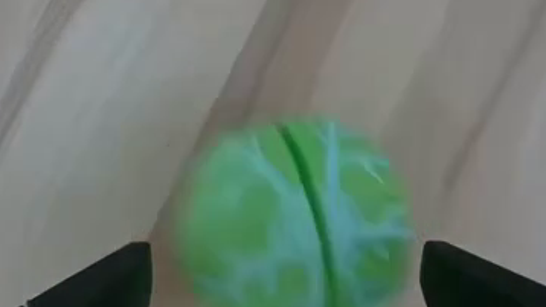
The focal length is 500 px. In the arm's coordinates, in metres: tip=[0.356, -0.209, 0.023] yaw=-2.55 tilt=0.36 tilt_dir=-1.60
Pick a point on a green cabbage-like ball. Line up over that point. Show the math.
Green cabbage-like ball: pixel (292, 226)
Going straight down, the gripper lands at: (292, 268)
Error right in the picture ≈ -0.004 m
Error up in the picture ≈ 0.011 m
Picture right, in the arm's axes = (cos(yaw), sin(yaw)) = (cos(-2.55), sin(-2.55)) = (-0.830, -0.558)
Picture up, in the arm's axes = (-sin(yaw), cos(yaw)) = (0.558, -0.830)
Move = error right × picture right + error up × picture up = -0.004 × (-0.830, -0.558) + 0.011 × (0.558, -0.830) = (0.009, -0.007) m
Target = tip + move = (0.356, -0.209) + (0.009, -0.007) = (0.365, -0.216) m
Distance to move = √(0.009² + (-0.007)²) = 0.011 m
Lined up to begin with (within 0.02 m)? 0.011 < 0.02, so yes
